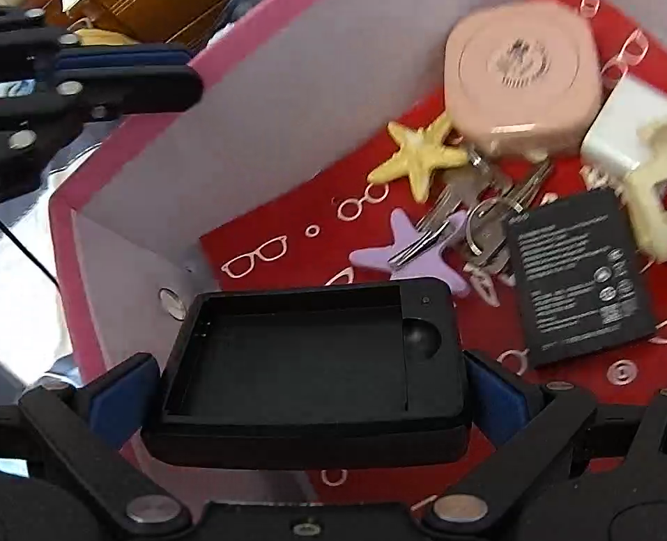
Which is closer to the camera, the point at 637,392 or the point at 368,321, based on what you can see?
the point at 368,321

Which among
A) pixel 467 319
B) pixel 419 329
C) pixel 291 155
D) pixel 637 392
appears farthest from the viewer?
pixel 291 155

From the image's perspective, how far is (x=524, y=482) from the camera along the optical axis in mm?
64

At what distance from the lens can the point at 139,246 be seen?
0.238 meters

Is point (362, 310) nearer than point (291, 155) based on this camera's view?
Yes

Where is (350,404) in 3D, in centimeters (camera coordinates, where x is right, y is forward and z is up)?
(0.4, 11.7, -3.1)

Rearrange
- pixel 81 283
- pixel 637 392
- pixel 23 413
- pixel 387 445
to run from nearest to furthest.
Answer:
pixel 23 413 < pixel 387 445 < pixel 637 392 < pixel 81 283

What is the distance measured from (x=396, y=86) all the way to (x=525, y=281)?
0.117 metres

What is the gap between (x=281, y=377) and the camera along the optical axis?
4.98 inches

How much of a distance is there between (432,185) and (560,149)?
0.203 feet

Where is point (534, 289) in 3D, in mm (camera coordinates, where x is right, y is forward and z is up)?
(76, 187, -8)

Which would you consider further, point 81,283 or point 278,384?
point 81,283

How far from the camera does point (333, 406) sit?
116mm

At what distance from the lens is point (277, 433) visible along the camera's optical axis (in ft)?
0.362

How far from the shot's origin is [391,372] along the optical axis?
12.3 cm

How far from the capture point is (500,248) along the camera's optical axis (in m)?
0.209

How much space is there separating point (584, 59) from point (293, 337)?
0.168 m

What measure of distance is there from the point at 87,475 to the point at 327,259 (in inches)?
7.27

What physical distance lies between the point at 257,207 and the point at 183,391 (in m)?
0.153

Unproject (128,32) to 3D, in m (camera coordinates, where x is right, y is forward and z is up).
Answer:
(-0.434, 0.962, 0.507)

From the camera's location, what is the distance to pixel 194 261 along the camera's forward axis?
0.266m

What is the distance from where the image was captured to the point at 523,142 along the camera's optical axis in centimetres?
20.6

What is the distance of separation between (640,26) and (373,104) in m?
0.147
